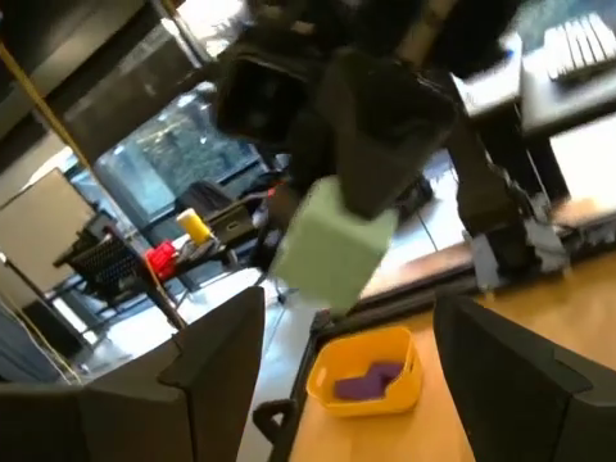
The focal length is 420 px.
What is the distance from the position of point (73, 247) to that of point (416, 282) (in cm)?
227.0

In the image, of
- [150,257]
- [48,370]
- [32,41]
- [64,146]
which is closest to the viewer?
[150,257]

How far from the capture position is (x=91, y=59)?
344.9cm

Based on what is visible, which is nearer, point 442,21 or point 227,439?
point 227,439

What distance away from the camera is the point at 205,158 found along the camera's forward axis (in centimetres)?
388.7

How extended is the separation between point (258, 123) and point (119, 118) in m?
3.88

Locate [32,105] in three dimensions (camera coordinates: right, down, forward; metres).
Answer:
(-2.389, -1.086, 3.607)

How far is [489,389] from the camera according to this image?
7.7 cm

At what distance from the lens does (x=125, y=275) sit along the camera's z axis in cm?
244.8

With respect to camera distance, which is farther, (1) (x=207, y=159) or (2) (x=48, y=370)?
(2) (x=48, y=370)

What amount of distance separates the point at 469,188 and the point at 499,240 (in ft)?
0.30

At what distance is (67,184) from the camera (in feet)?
12.44

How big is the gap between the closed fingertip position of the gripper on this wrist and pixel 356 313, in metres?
0.69

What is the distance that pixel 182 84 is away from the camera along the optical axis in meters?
3.44

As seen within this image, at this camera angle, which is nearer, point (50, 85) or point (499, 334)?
point (499, 334)

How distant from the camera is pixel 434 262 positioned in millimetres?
765

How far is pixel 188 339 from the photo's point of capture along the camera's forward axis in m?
0.07

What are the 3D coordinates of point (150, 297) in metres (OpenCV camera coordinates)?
(-1.109, 0.467, 2.932)

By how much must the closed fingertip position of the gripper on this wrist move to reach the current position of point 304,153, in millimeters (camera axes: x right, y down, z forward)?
(-13, -66, 138)

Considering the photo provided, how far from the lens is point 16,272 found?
431.1cm

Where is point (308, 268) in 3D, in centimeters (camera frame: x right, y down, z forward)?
(0.0, 1.4, 15.0)

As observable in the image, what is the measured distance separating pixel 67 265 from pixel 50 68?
1894mm

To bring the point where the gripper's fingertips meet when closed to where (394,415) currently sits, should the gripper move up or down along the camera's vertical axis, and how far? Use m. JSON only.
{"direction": "down", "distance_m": 0.222}

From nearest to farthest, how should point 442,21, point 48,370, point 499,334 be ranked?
point 499,334 < point 442,21 < point 48,370

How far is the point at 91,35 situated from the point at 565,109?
350.8 centimetres

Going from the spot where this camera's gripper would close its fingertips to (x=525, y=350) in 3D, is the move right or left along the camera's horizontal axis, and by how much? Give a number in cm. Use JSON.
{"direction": "right", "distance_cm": 2.5}

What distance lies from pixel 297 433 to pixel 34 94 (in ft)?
12.97
